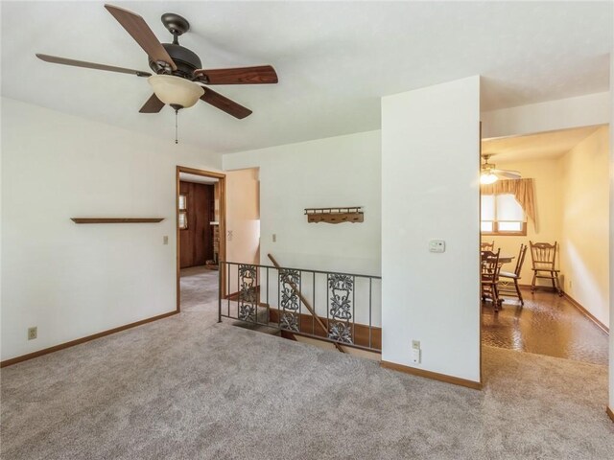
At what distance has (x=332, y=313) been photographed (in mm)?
3201

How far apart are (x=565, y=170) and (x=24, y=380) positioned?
8106 millimetres

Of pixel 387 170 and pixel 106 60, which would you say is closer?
pixel 106 60

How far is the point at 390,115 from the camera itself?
259 cm

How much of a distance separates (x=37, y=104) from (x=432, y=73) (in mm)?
3680

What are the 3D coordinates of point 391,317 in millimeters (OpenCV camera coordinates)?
(782, 808, 2609)

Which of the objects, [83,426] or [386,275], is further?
[386,275]

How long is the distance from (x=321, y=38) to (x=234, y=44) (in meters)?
0.56

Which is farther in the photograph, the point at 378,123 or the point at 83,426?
the point at 378,123

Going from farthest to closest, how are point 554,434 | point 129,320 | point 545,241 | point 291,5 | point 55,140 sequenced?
point 545,241 → point 129,320 → point 55,140 → point 554,434 → point 291,5

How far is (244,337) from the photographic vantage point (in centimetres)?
331

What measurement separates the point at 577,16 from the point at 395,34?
99cm

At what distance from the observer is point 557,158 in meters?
5.64

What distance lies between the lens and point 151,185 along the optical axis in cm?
384

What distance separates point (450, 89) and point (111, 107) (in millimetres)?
3198

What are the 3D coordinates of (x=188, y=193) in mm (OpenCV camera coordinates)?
(-3413, -1064, 8164)

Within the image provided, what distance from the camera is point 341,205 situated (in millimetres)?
3881

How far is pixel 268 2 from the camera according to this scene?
145 centimetres

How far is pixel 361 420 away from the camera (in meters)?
1.94

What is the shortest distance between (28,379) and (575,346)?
216 inches

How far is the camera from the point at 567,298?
5.05 meters

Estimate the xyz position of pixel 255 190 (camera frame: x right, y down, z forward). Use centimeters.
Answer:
(-103, -80, 567)

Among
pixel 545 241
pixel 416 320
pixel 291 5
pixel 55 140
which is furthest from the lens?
pixel 545 241
